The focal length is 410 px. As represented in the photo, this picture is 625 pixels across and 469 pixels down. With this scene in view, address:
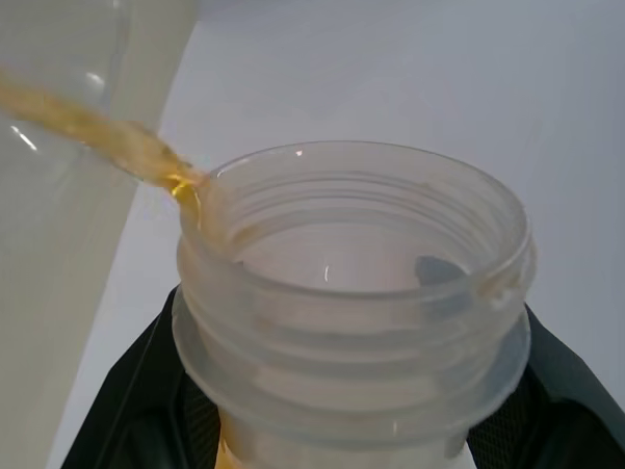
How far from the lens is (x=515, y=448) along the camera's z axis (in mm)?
65

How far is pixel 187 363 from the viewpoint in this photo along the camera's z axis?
0.214ft

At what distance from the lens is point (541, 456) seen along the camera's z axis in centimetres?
6.3

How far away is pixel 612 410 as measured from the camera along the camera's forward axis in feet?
0.20

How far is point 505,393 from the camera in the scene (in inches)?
2.62

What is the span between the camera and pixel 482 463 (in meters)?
0.07
